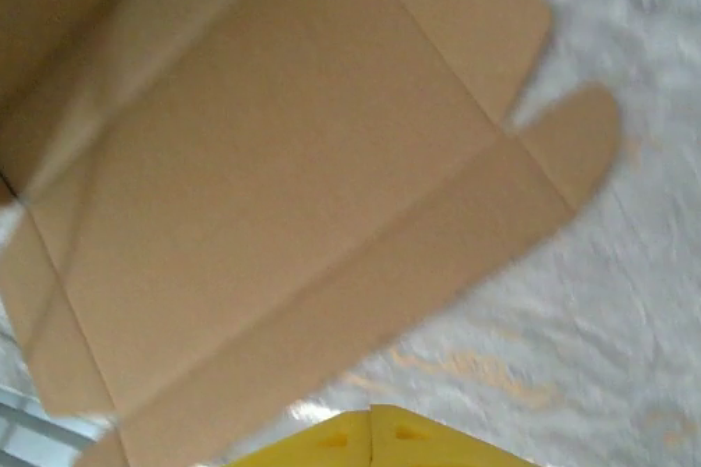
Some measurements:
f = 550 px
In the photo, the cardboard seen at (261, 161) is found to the left of the gripper.
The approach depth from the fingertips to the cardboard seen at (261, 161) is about 8 inches.
